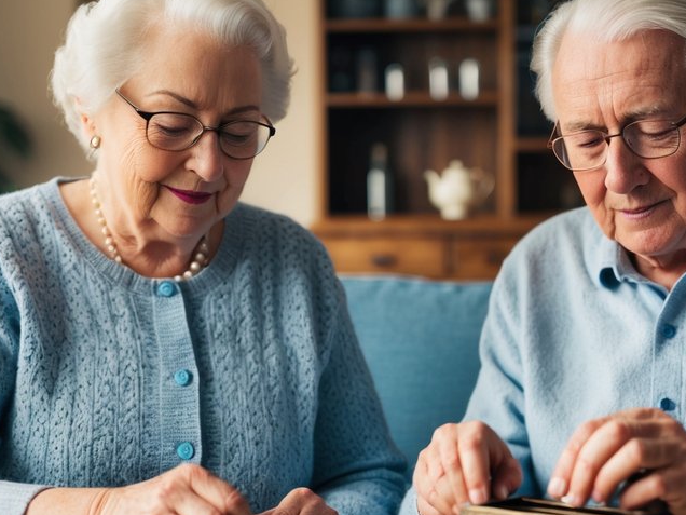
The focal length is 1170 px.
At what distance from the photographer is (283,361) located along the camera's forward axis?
1.56 meters

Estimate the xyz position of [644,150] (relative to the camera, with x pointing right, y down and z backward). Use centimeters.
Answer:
(36, -13, -139)

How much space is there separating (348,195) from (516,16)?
123cm

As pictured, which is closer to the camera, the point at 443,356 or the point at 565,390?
the point at 565,390

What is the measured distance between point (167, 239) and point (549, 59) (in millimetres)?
547

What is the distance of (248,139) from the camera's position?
1.51 metres

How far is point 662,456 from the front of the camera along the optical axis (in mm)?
1000

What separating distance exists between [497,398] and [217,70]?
0.57 metres

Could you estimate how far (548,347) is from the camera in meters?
1.55

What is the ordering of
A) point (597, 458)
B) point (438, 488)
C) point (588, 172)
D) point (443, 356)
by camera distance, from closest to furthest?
point (597, 458) → point (438, 488) → point (588, 172) → point (443, 356)

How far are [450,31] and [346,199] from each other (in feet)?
3.26

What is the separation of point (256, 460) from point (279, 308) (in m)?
0.22

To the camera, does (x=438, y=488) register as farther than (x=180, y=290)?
No

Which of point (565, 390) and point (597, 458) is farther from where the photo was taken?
point (565, 390)

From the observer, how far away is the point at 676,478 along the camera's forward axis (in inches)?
39.4

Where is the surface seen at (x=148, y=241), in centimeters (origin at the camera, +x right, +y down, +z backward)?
(-26, -2, -155)

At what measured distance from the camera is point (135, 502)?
3.71 ft

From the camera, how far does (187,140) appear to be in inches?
57.9

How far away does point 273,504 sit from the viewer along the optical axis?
1.51 meters

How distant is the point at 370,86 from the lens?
18.7 feet

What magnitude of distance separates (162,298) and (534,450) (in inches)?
20.6

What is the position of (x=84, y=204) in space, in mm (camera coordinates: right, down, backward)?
(-350, -72, -1594)

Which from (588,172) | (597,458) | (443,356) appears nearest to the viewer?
(597,458)
